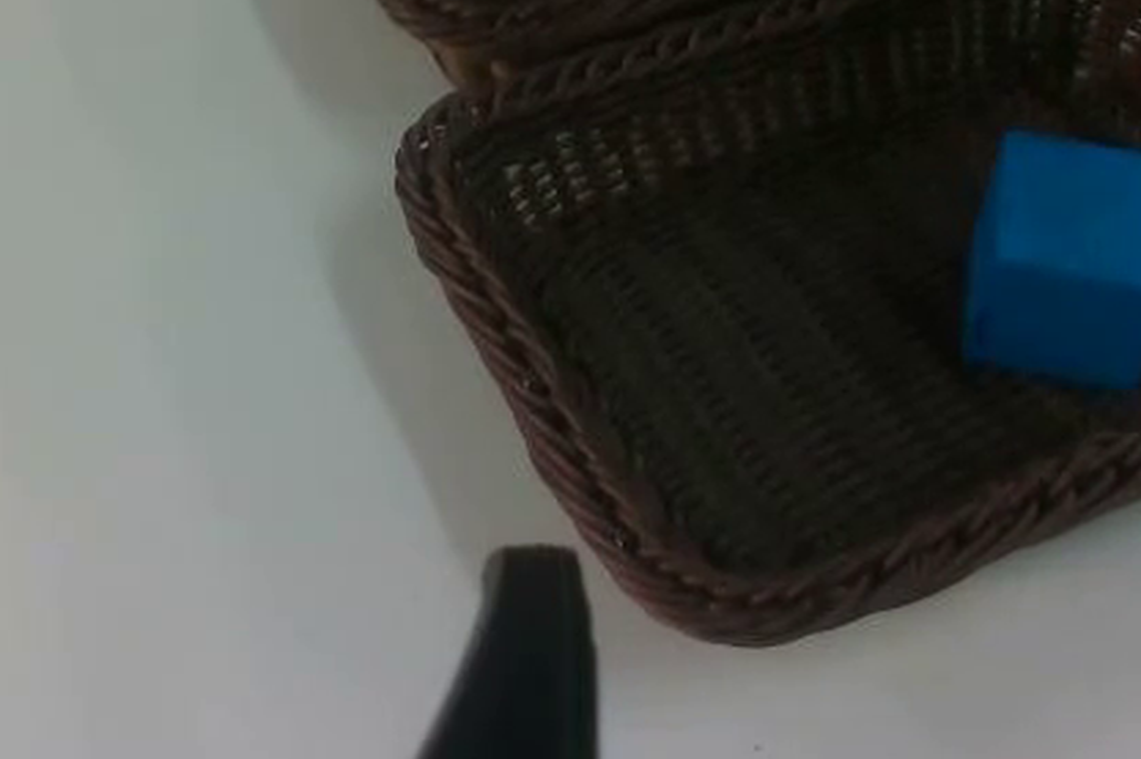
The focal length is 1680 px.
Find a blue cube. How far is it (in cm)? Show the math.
Location: (1079, 237)
Edge pixels: (1060, 377), (1098, 145)
Size in pixels = √((1098 − 1060)² + (377 − 145)²) = 235 px
Actual size ≈ 6.9 cm
Distance from the camera = focal length × actual size / size in pixels = 1680 × 6.9 / 235 = 49.3 cm
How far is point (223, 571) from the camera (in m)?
0.47
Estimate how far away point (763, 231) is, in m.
0.54
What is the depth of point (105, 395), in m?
0.52
